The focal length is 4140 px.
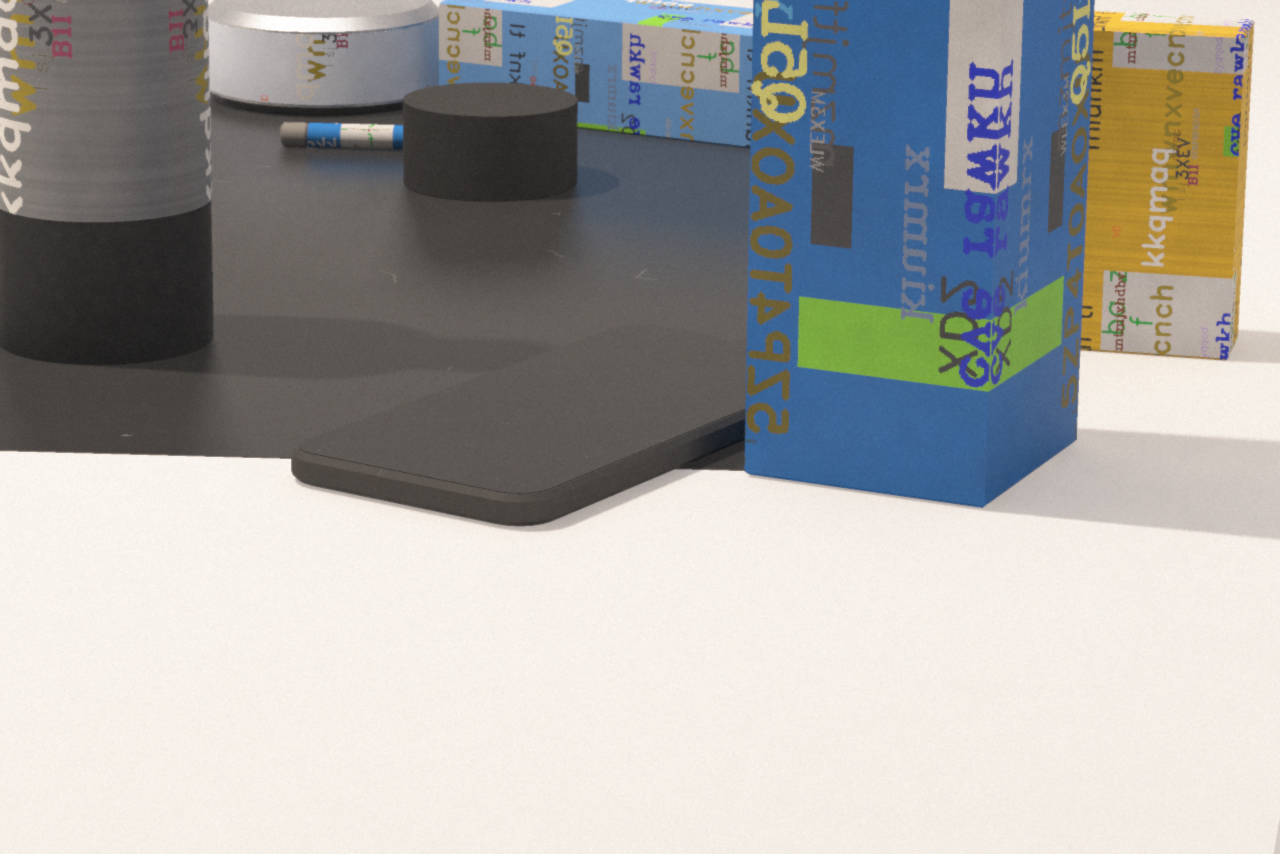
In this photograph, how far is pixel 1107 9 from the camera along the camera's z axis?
1689 millimetres

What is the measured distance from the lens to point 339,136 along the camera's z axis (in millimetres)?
1402

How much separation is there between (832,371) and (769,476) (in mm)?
34

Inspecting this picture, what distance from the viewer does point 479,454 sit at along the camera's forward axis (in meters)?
1.018

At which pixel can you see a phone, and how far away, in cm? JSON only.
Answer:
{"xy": [545, 429], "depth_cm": 104.0}

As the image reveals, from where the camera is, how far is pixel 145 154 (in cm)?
111.6

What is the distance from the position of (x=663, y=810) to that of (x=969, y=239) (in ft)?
0.754

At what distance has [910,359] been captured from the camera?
100.5cm

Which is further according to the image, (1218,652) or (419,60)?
(419,60)

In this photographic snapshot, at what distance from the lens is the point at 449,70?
4.794 ft

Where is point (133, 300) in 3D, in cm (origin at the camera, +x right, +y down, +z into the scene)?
(-13.8, -3.4, 112.5)

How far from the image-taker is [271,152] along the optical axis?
1399 mm

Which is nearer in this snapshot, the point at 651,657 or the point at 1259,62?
the point at 651,657

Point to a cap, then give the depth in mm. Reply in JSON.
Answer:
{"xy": [490, 141], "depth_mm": 1324}

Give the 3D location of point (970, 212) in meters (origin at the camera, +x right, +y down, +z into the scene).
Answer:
(0.079, -0.051, 0.989)

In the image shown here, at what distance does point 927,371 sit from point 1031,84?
0.242 feet

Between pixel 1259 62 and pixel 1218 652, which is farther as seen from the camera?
pixel 1259 62

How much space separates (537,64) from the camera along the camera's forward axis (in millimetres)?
1444

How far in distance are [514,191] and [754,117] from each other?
32.9 cm
